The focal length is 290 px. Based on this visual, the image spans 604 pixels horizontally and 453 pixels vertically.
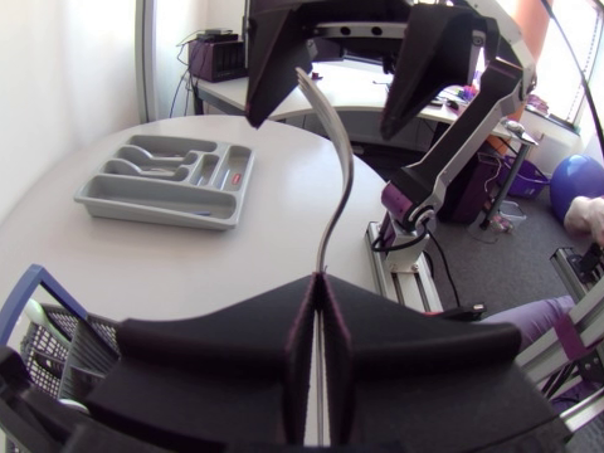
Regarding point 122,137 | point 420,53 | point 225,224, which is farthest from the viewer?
point 122,137

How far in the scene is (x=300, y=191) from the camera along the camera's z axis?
626 millimetres

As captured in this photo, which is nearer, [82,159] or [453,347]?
[453,347]

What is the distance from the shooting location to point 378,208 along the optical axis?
611 mm

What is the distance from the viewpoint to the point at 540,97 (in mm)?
1971

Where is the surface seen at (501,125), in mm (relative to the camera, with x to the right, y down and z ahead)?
(1206, -596, 1341)

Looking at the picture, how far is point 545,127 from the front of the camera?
2.016m

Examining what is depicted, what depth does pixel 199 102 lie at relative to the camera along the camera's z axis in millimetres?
1375

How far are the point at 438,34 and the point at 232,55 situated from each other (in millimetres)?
1347

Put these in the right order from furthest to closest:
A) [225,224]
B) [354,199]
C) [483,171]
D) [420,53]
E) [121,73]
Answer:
[483,171] > [121,73] > [354,199] > [225,224] > [420,53]

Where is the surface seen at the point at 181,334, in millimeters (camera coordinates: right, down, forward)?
(-20, 18, 43)

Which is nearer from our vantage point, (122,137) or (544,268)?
(122,137)

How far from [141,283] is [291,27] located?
42.1cm

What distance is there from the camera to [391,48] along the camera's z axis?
0.146 m

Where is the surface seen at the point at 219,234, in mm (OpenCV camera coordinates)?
(-149, 16, 504)

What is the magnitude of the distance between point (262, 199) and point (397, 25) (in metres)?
0.486

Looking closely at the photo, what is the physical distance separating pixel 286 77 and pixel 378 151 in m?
2.309

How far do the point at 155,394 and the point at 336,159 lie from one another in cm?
75.8

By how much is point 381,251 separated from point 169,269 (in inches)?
13.64

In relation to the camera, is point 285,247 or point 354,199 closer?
point 285,247

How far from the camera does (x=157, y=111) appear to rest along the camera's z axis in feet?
2.788

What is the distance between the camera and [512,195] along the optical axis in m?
2.086

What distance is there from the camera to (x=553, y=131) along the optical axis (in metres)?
2.017
